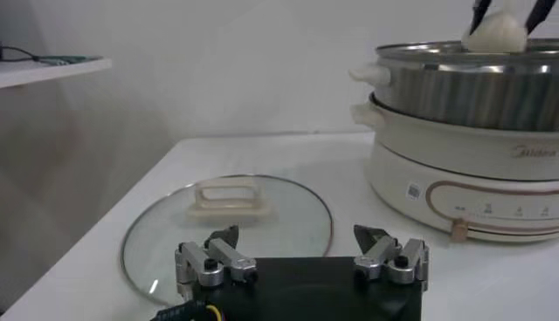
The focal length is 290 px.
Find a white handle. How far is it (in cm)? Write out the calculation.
Location: (371, 73)
Endpoints: (349, 75), (389, 75)
Apparent size = 389 - 349 = 40 px
True size ≈ 5.2 cm
Depth = focal length × true size / apparent size = 290 × 5.2 / 40 = 37.7 cm
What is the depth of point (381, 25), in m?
0.633
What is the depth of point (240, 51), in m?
0.668
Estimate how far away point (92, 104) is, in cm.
72.6
